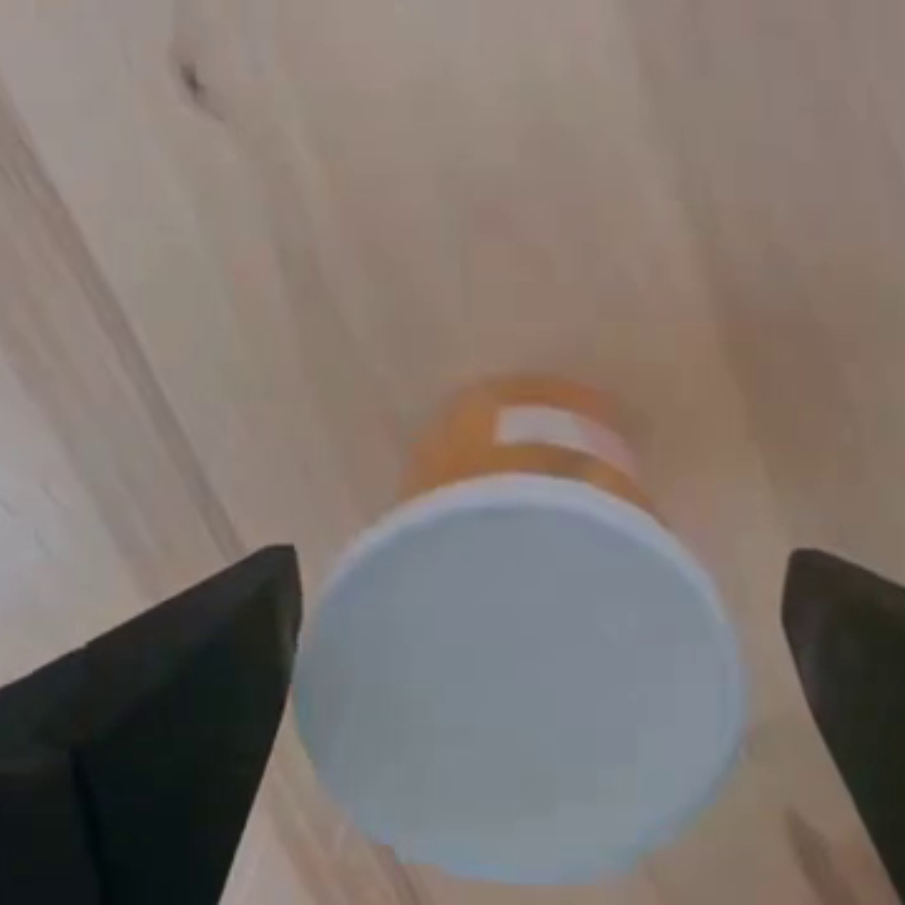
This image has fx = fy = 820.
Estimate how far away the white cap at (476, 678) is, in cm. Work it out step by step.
Physical span ≈ 3.8 cm
Endpoints: (295, 678), (742, 678)
Apparent span = 742 − 295 = 447 px
Distance = focal length × physical span / apparent span = 820 × 3.8 / 447 = 7.0 cm
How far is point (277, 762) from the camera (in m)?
0.154
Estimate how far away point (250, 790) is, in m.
0.083
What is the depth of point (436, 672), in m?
0.070
